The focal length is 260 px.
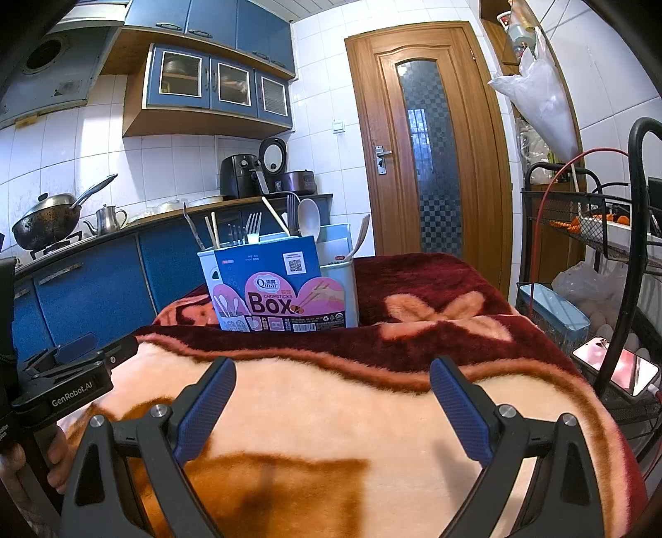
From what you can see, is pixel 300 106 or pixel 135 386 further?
pixel 300 106

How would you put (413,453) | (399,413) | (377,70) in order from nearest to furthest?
(413,453), (399,413), (377,70)

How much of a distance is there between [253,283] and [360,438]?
195mm

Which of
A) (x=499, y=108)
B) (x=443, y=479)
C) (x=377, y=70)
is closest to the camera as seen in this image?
(x=443, y=479)

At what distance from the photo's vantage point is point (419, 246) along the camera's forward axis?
1448mm

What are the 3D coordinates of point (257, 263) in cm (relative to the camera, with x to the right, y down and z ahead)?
(-7.8, -2.6, 26.0)

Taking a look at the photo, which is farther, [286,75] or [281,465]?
[286,75]

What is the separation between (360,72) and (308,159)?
0.717m

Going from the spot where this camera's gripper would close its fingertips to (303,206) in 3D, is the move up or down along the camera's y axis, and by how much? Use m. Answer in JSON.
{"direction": "up", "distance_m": 0.135}

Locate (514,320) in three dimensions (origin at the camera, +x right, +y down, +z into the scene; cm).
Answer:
(20.9, 3.7, 23.3)

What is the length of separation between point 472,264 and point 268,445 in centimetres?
149.8

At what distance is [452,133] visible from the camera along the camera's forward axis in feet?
3.671

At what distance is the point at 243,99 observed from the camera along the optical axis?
109.5 centimetres

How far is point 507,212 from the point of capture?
3.716 ft

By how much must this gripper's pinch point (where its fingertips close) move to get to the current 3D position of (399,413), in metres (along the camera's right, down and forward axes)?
(0.045, 0.050, 0.026)

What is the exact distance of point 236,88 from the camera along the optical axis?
1031mm

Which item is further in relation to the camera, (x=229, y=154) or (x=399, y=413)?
(x=229, y=154)

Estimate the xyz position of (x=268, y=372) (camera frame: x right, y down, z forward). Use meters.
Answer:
(-0.057, 0.077, 0.216)

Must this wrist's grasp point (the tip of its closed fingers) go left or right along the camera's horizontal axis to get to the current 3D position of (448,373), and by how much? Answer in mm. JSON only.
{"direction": "right", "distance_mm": 46}

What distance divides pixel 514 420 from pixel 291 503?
0.374ft

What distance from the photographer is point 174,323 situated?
38.6 cm

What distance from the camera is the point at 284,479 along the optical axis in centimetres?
11.3

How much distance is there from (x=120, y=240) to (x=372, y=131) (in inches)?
55.26

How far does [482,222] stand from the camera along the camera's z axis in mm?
1226

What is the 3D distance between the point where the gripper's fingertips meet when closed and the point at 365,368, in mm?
90

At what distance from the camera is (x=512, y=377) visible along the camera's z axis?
0.513 ft

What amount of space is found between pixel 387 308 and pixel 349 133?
146.2 cm
